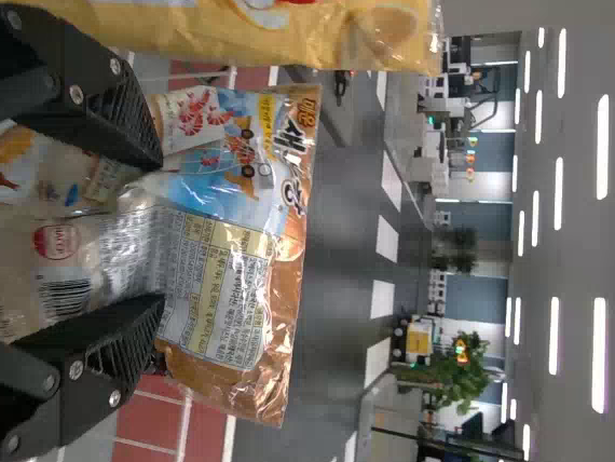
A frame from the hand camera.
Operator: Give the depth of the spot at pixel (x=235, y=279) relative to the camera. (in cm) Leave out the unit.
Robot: 15.9
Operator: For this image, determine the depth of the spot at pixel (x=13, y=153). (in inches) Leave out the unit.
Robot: 5.7
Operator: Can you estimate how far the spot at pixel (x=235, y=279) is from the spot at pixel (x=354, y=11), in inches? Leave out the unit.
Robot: 5.2
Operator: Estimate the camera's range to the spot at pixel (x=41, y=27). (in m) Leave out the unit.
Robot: 0.101
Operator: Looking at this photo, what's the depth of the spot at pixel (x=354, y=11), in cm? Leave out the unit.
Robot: 19.4
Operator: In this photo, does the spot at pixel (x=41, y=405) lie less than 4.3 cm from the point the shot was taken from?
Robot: No
